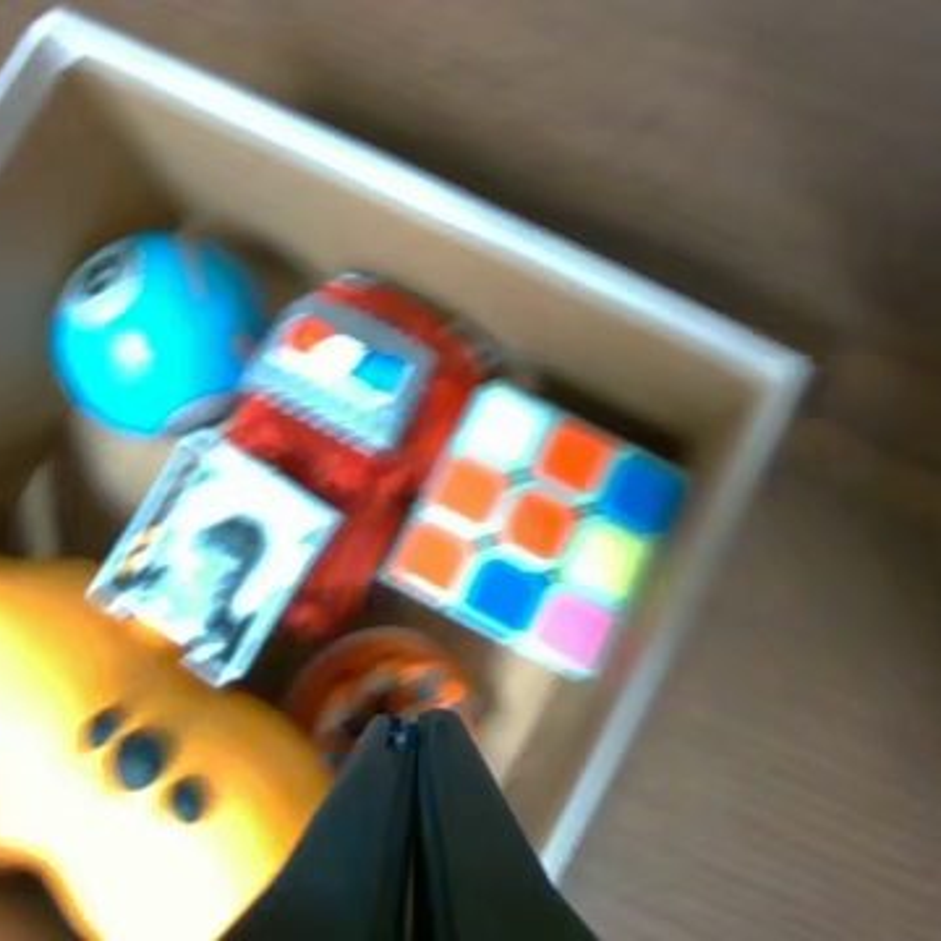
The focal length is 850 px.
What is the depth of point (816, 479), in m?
0.262
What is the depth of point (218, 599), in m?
0.187
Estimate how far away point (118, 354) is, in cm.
22.3
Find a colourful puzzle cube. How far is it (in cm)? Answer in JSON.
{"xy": [550, 505], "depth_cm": 20.6}
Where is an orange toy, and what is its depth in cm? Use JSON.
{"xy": [132, 782], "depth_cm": 17.8}
